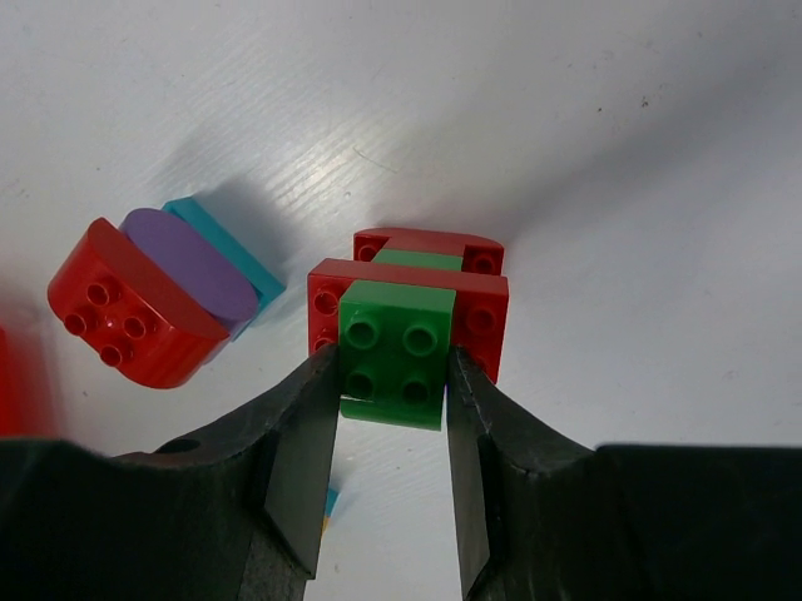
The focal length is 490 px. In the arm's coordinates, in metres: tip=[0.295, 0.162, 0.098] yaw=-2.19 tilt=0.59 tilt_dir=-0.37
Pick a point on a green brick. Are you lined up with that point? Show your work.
Green brick: pixel (394, 324)
Where the gripper would land: (393, 358)
Error right in the image ≈ 0.003 m
Error up in the image ≈ 0.015 m
Image right, in the arm's axes = (cos(yaw), sin(yaw)) = (cos(-2.19), sin(-2.19)) = (-0.580, -0.814)
Image up, in the arm's axes = (-sin(yaw), cos(yaw)) = (0.814, -0.580)
Move = error right × image right + error up × image up = 0.003 × (-0.580, -0.814) + 0.015 × (0.814, -0.580) = (0.010, -0.011) m
Target = tip + move = (0.295, 0.162) + (0.010, -0.011) = (0.305, 0.151) m
Length of the move = √(0.010² + (-0.011)²) = 0.015 m
Lined up (within 0.02 m)? 0.015 < 0.02, so yes
